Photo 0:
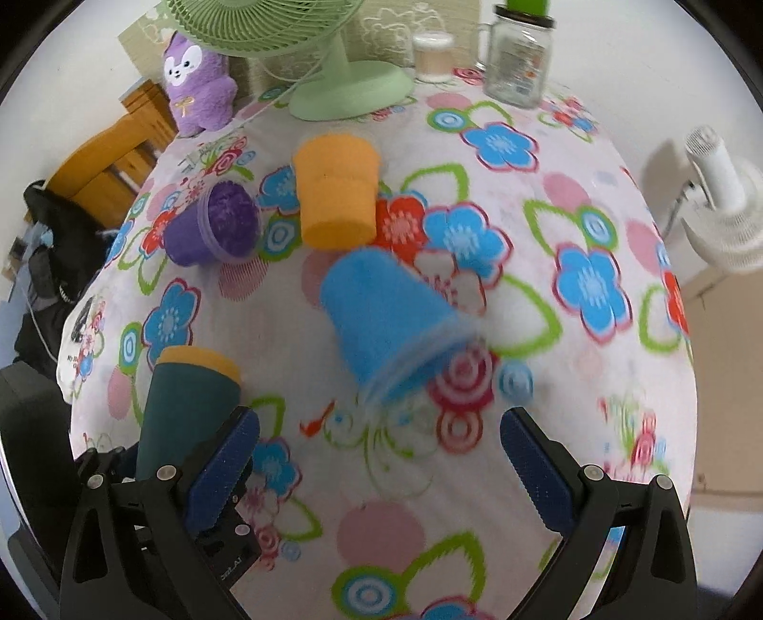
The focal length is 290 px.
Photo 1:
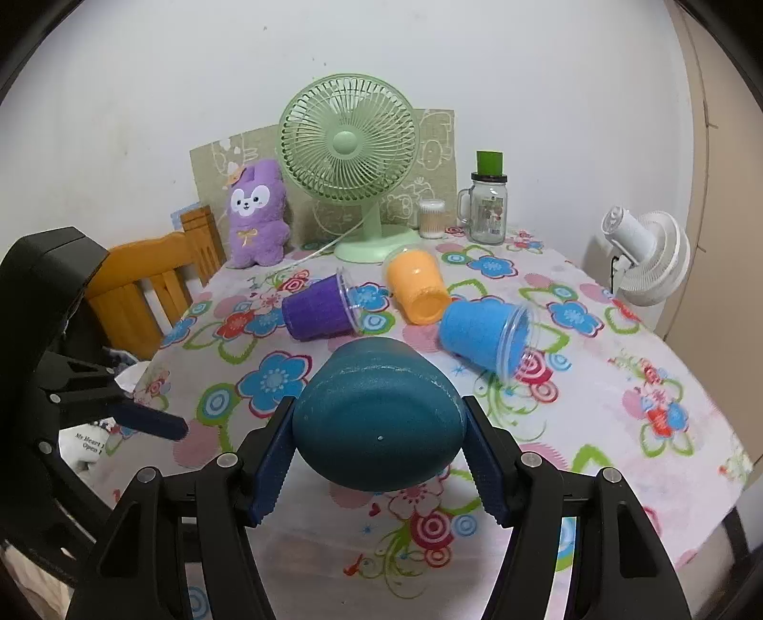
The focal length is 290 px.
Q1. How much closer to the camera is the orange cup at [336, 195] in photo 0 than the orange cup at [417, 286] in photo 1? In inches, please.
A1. 5.6

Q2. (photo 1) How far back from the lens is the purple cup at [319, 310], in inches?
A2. 12.0

